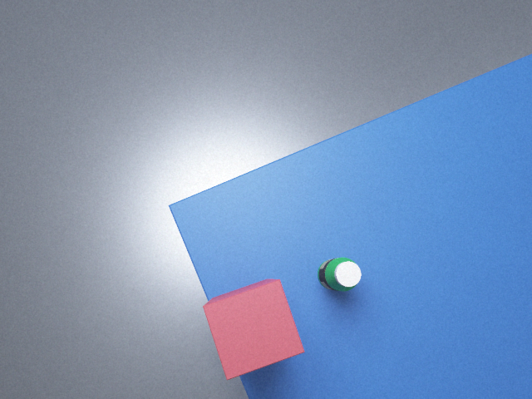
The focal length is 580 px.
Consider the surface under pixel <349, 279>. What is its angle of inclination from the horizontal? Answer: about 0°
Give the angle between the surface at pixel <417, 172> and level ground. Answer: about 0°
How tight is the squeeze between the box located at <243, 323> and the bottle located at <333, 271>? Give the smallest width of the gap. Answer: about 6.7 cm
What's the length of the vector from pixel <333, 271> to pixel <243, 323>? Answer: about 18.4 cm
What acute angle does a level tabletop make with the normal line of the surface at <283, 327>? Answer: about 90°
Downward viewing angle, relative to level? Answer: about 82°
